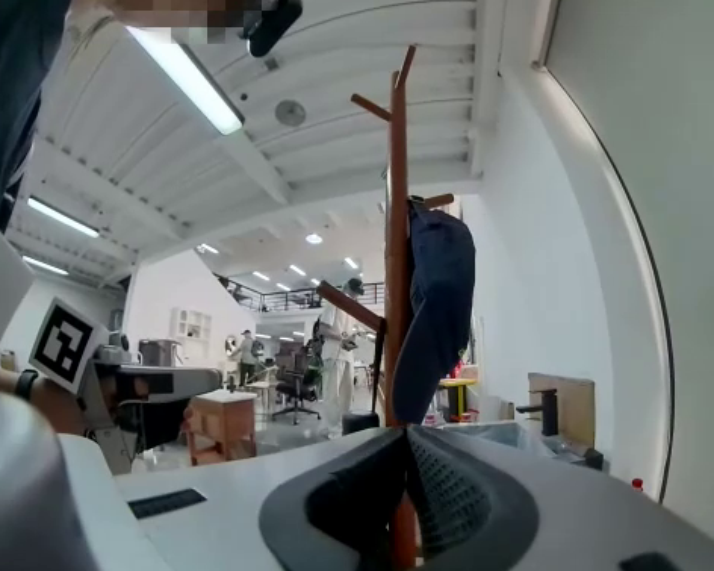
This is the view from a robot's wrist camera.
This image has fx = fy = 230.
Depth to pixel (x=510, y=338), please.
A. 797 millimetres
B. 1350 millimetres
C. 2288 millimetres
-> B
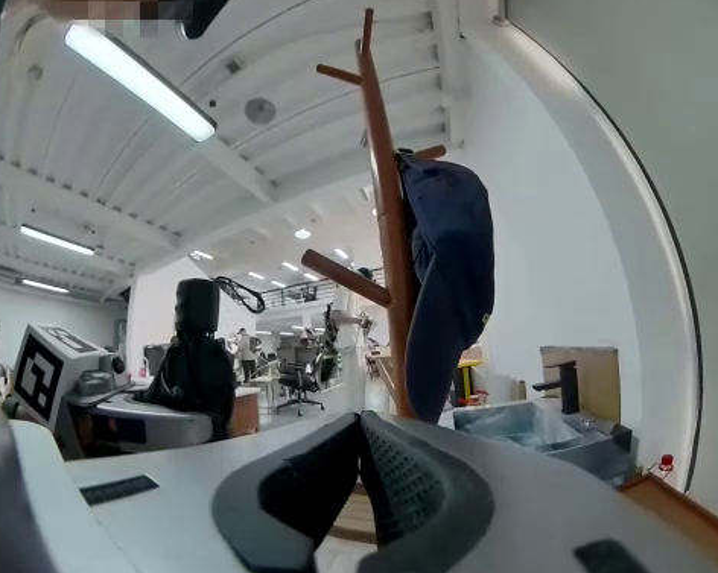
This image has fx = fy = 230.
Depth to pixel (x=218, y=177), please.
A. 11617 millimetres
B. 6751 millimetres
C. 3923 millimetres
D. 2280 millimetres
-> D
